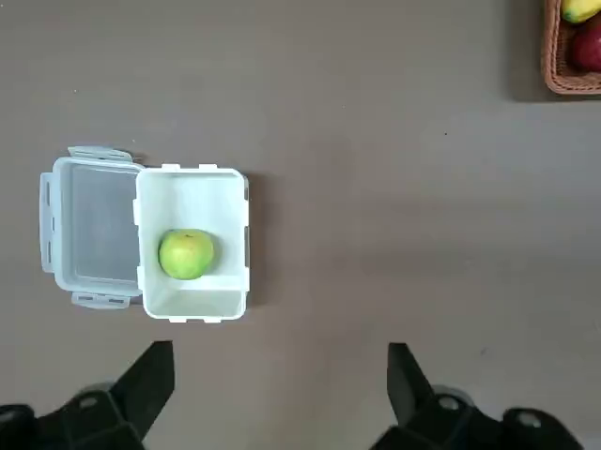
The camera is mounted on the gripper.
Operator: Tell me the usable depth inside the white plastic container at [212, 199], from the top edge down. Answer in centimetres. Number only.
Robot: 10
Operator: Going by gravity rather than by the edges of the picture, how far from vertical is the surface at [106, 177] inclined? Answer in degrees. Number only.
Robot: 86
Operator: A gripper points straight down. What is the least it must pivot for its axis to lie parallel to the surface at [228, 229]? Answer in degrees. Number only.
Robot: 89
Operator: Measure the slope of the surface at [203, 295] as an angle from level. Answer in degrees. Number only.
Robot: 81
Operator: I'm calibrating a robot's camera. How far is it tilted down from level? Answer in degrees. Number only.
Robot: 83
